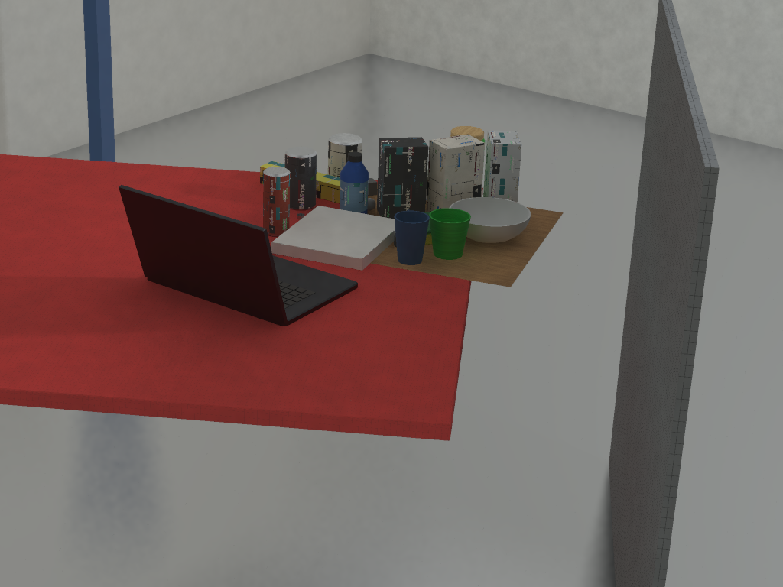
The distance between the lens and the bowl near x=494, y=218 is 322 centimeters.
The spot at x=319, y=173 and the box near x=336, y=238 sit about 33 centimeters from each other.
The spot at x=273, y=289 and the can near x=302, y=177 differ in depth, and the closer of them is the spot at x=273, y=289.
Measured point to point, the bowl near x=494, y=218 and the can near x=302, y=177 are 41 centimeters apart.
Measured from the camera, the box near x=336, y=238 is 306 centimeters away.
In the comparison between the spot at x=480, y=287 and the spot at x=20, y=530, the closer to the camera is the spot at x=20, y=530.
The distance of the spot at x=480, y=287 from the spot at x=161, y=266 is about 190 centimeters.
As for the spot at x=319, y=173 and the spot at x=161, y=266, the farther away is the spot at x=319, y=173.
